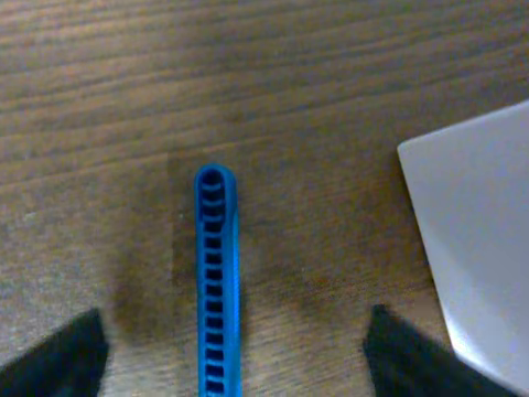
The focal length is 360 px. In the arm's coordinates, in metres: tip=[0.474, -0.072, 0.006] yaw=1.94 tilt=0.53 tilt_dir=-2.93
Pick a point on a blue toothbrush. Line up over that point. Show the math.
Blue toothbrush: at (214, 182)
Where the gripper would land: (233, 319)
Offset right in the image ≈ -0.006 m
Offset up in the image ≈ 0.040 m
Image right, in the arm's axes = (cos(yaw), sin(yaw)) = (cos(1.94), sin(1.94)) = (-0.361, 0.933)
Image up, in the arm's axes = (-sin(yaw), cos(yaw)) = (-0.933, -0.361)
Move = offset right × image right + offset up × image up = -0.006 × (-0.361, 0.933) + 0.040 × (-0.933, -0.361) = (-0.035, -0.020) m
Goal = tip + move = (0.474, -0.072) + (-0.035, -0.020) = (0.439, -0.092) m
Length of the move = √((-0.035)² + (-0.020)²) = 0.040 m
Lined up before the move (within 0.02 m)? 0.040 ≥ 0.02, so no
